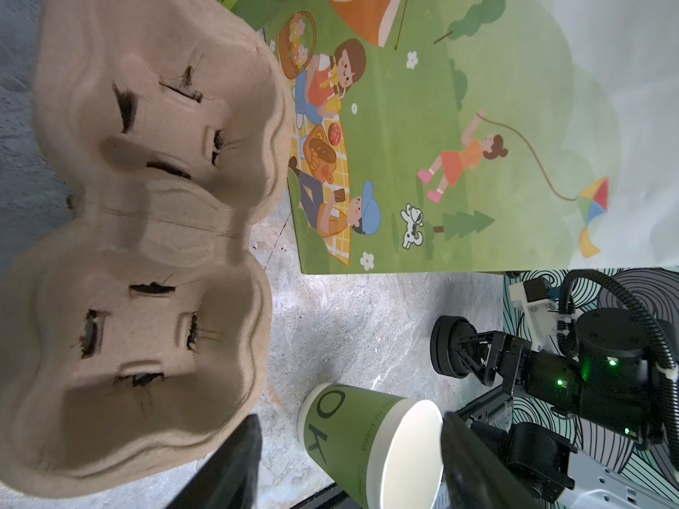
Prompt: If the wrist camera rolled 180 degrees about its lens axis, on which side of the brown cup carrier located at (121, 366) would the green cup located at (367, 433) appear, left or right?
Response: left

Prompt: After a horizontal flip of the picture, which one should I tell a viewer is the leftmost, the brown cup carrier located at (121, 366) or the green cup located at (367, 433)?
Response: the green cup

